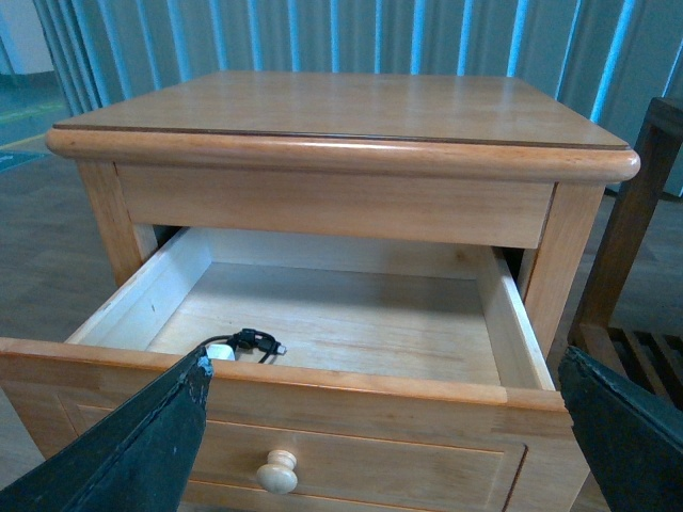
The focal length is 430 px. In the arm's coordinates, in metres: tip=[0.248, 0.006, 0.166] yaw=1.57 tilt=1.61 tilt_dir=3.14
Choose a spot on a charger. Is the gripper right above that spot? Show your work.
Charger: pixel (243, 346)
Going straight down, the gripper lands: below the picture
Error right in the picture ≈ -0.106 m
Error up in the picture ≈ 0.240 m
Picture right, in the arm's axes = (cos(yaw), sin(yaw)) = (cos(1.57), sin(1.57)) = (0.001, 1.000)
Picture up, in the arm's axes = (-sin(yaw), cos(yaw)) = (-1.000, 0.001)
Move = error right × picture right + error up × picture up = -0.106 × (0.001, 1.000) + 0.240 × (-1.000, 0.001) = (-0.240, -0.106) m
Target = tip + move = (0.248, 0.006) + (-0.240, -0.106) = (0.008, -0.100) m
Length of the move = √((-0.240)² + (-0.106)²) = 0.262 m
Lined up (within 0.02 m)? 0.262 ≥ 0.02, so no
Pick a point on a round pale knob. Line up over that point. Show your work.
Round pale knob: pixel (279, 469)
Going straight down, the gripper lands: below the picture
Error right in the picture ≈ -0.050 m
Error up in the picture ≈ 0.089 m
Picture right, in the arm's axes = (cos(yaw), sin(yaw)) = (cos(1.57), sin(1.57)) = (0.001, 1.000)
Picture up, in the arm's axes = (-sin(yaw), cos(yaw)) = (-1.000, 0.001)
Move = error right × picture right + error up × picture up = -0.050 × (0.001, 1.000) + 0.089 × (-1.000, 0.001) = (-0.089, -0.050) m
Target = tip + move = (0.248, 0.006) + (-0.089, -0.050) = (0.159, -0.044) m
Length of the move = √((-0.089)² + (-0.050)²) = 0.102 m
Lined up before moving (within 0.02 m)? 0.102 ≥ 0.02, so no
